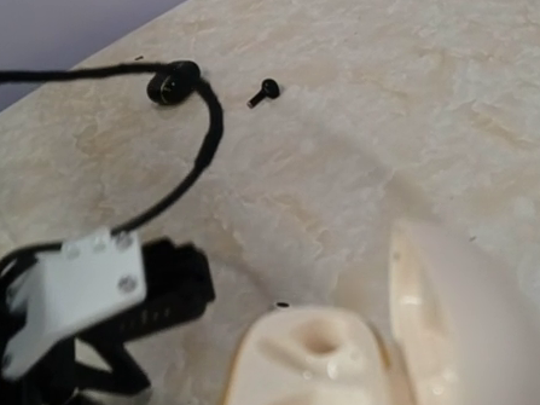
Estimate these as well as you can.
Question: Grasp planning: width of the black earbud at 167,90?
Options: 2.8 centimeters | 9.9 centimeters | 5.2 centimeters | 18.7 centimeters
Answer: 2.8 centimeters

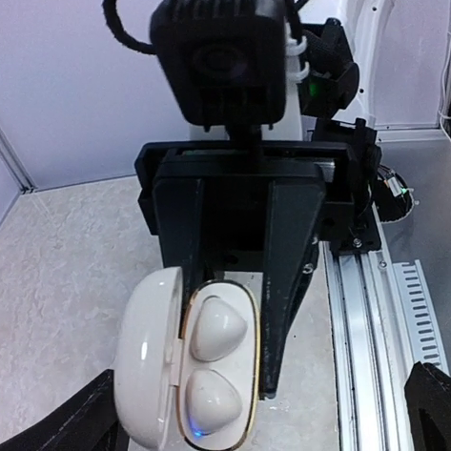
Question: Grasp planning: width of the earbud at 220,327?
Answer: 1.3 centimeters

